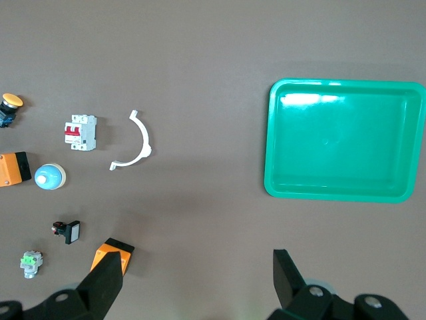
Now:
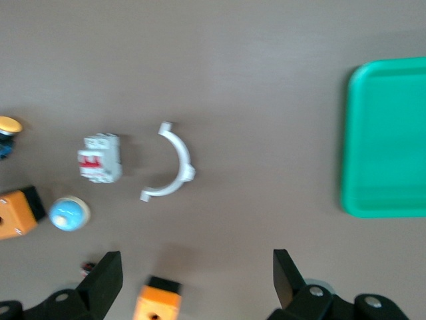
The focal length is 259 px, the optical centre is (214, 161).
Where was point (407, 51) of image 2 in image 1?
[311, 74]
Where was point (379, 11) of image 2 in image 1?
[290, 45]
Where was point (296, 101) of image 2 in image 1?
[232, 103]
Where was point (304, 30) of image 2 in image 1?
[239, 53]
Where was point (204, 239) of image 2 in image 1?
[155, 207]
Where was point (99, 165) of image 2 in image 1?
[78, 133]
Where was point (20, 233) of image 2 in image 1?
[7, 183]
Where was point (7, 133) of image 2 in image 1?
[11, 106]
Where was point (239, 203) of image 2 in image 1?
[186, 179]
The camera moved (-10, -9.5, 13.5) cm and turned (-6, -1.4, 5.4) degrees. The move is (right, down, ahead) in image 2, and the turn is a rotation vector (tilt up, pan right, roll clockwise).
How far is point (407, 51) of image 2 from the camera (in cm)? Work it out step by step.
Same point in image 1: (311, 74)
Lens distortion: small
Corrected for the turn = (311, 74) rotated by (6, 1.4, -5.4) degrees = (312, 32)
Disparity in x = 312 - 407 = -95 px
Pixels from centre = 312 - 214 = 98 px
Depth = (focal length · move right - pixels from centre · move ahead) / disparity = (259 · (-10) - 98 · 13.5) / (-95) = (-2590 - 1323) / (-95) = -3913 / (-95) = 41.2 cm
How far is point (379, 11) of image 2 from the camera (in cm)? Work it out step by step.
Same point in image 1: (290, 45)
Lens distortion: small
Corrected for the turn = (290, 45) rotated by (6, 1.4, -5.4) degrees = (288, 2)
Disparity in x = 288 - 379 = -91 px
Pixels from centre = 288 - 214 = 74 px
Depth = (focal length · move right - pixels from centre · move ahead) / disparity = (259 · (-10) - 74 · 13.5) / (-91) = (-2590 - 999) / (-91) = -3589 / (-91) = 39.4 cm
